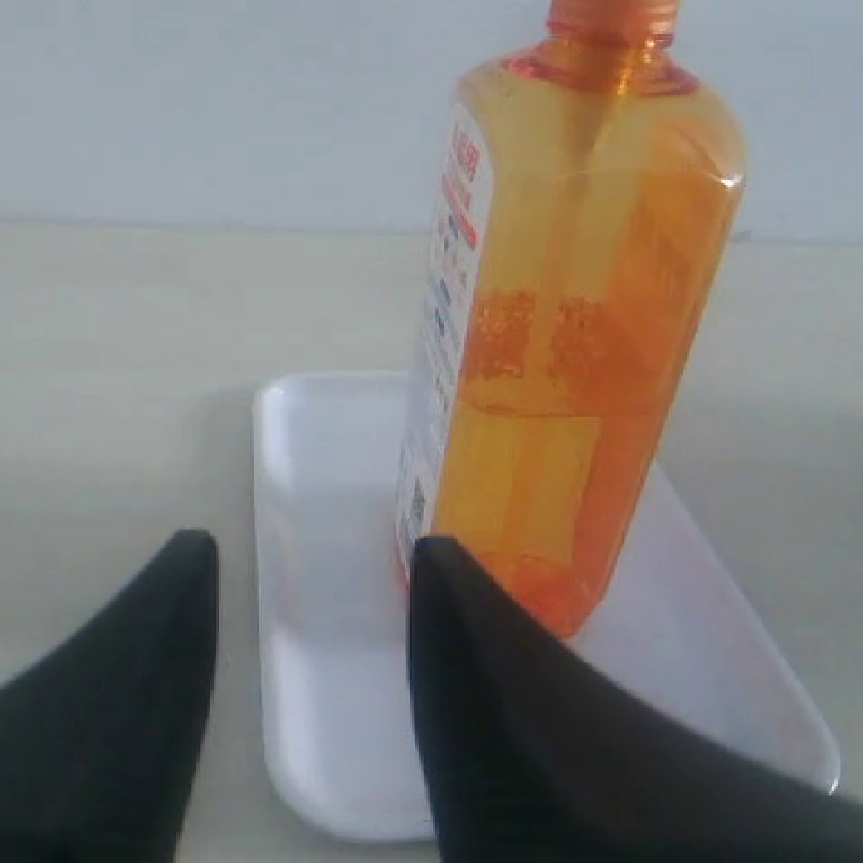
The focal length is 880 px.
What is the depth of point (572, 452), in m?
0.299
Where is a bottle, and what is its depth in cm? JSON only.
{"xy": [594, 178], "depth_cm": 24.8}
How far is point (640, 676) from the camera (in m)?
0.338
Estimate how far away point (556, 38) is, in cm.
25.7
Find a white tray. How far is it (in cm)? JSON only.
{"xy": [675, 630], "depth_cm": 35.8}
